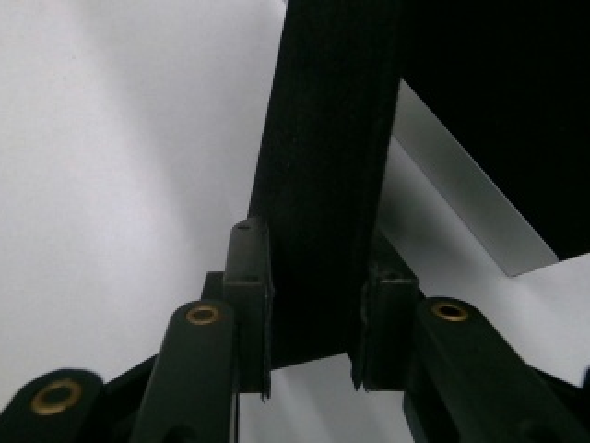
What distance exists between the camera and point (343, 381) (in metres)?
0.129

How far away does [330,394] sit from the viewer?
128 millimetres

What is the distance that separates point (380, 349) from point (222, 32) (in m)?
0.146

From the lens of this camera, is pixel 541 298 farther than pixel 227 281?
Yes

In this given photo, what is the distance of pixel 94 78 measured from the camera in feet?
0.514

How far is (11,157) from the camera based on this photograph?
14.4cm

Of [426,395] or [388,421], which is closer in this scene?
[426,395]

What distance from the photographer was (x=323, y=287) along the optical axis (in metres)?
0.080

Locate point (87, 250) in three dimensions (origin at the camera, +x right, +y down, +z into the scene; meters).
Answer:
(-0.073, 0.010, 0.136)

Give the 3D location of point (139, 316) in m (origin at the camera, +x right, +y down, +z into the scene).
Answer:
(-0.052, 0.032, 0.130)

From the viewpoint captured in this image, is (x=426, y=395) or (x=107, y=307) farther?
(x=107, y=307)

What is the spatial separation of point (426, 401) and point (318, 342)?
0.075ft

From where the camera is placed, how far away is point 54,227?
0.450 feet

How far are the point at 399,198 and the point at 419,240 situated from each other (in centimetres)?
1.7

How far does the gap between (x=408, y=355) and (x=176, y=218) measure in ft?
0.310

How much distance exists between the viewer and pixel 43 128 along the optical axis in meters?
0.148

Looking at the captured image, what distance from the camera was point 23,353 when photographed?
12.4 centimetres

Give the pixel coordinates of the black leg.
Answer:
[319, 167]
